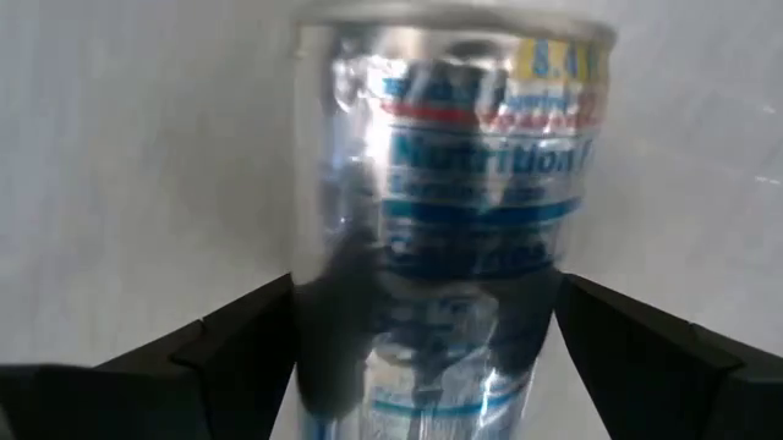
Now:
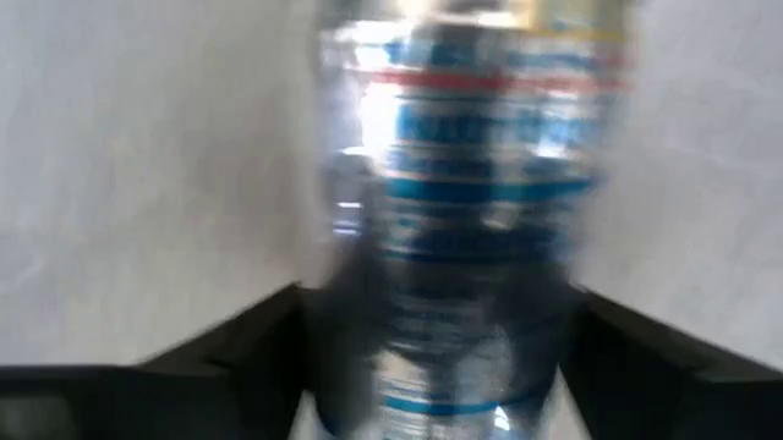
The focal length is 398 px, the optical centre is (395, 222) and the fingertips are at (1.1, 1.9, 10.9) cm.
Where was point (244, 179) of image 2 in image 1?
[236, 186]
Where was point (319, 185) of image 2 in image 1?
[320, 199]
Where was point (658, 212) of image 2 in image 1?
[627, 215]
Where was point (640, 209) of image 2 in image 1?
[610, 213]
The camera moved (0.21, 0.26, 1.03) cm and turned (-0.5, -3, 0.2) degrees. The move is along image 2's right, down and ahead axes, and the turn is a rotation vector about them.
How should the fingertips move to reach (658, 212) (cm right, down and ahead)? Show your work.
Match in image 1: (627, 215)
Lens distortion: too large to triangulate
Depth by eye ≈ 10.3 cm
Right of the camera = (x − centre x) × depth ÷ focal length = (658 − 395) × 10.3 ÷ 398 = 6.8 cm
Down from the camera = (y − centre y) × depth ÷ focal length = (212 − 222) × 10.3 ÷ 398 = -0.3 cm
From the fingertips = (right, down, depth) − fingertips = (6.8, -0.3, 10.3) − (1.1, 1.9, 10.9) = (5.7, -2.2, -0.6) cm
Is that point where the fingertips would close? no
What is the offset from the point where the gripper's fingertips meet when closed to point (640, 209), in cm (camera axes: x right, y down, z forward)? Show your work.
Match in image 1: (610, 213)
Lens distortion: small
Without the rotation = (610, 213) rotated by (0.5, 3, -0.2) degrees = (638, 208)
Disparity in x = 638 − 640 = -2 px, too small to triangulate
Depth by eye ≈ 10.2 cm
Right of the camera = (x − centre x) × depth ÷ focal length = (640 − 395) × 10.2 ÷ 398 = 6.3 cm
Down from the camera = (y − centre y) × depth ÷ focal length = (209 − 222) × 10.2 ÷ 398 = -0.3 cm
From the fingertips = (right, down, depth) − fingertips = (6.3, -0.3, 10.2) − (1.1, 1.9, 10.9) = (5.2, -2.2, -0.7) cm
Is that point where the fingertips would close? no
